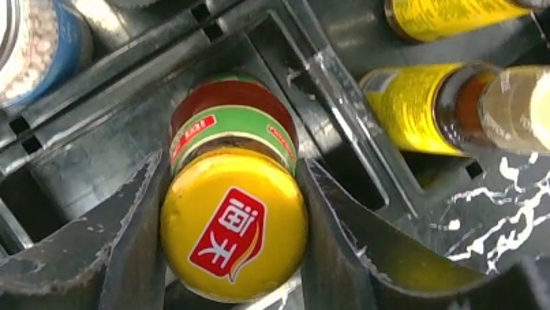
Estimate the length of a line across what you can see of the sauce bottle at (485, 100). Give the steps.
Actual span ~ 3.2 cm
Opposite edges: (485, 151), (486, 65)
Span in pixels = sqrt((486 - 485)**2 + (151 - 65)**2) = 86 px
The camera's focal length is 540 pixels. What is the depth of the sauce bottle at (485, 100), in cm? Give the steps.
Distance = focal length * actual span / span in pixels = 540 * 3.2 / 86 = 20.1 cm
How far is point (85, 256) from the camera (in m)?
0.077
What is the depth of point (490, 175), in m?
0.327
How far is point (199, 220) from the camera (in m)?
0.104
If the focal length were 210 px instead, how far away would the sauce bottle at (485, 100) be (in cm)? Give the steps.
Distance = focal length * actual span / span in pixels = 210 * 3.2 / 86 = 7.8 cm
